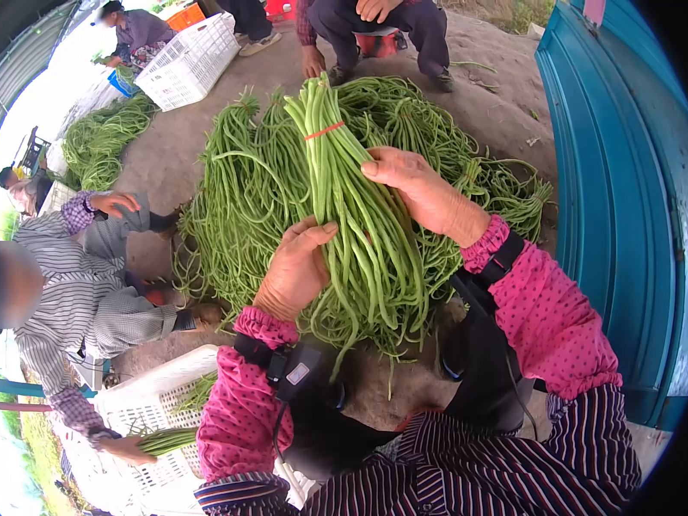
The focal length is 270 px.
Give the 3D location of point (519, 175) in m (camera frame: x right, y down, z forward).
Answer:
(0.620, -0.275, 0.738)

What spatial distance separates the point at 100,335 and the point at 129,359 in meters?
0.501

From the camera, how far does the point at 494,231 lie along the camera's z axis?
23.8cm

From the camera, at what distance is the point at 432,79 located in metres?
0.862

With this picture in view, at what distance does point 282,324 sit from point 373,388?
51.9 centimetres

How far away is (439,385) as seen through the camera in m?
0.639

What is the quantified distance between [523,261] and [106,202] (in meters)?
0.865

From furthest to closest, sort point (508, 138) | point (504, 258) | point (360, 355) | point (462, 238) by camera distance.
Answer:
1. point (508, 138)
2. point (360, 355)
3. point (462, 238)
4. point (504, 258)

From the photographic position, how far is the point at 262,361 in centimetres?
26.6

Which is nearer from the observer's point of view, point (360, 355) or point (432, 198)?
point (432, 198)

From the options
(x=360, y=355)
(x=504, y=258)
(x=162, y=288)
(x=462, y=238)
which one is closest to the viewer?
(x=504, y=258)

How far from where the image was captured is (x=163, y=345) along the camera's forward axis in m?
0.806

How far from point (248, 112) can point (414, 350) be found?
76.3 centimetres

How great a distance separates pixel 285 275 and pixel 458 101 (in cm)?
102.0

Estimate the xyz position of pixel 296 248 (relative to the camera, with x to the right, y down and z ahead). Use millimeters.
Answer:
(-48, -9, 267)

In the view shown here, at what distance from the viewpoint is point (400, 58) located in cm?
95.9

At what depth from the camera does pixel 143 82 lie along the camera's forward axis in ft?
3.140

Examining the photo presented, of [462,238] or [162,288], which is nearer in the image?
[462,238]

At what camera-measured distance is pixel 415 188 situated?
244 millimetres

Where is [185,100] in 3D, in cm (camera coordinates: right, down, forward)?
(-86.1, -90.0, 109.5)

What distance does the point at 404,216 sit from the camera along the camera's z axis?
1.035ft

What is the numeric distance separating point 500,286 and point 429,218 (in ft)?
0.355

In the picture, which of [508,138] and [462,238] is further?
[508,138]
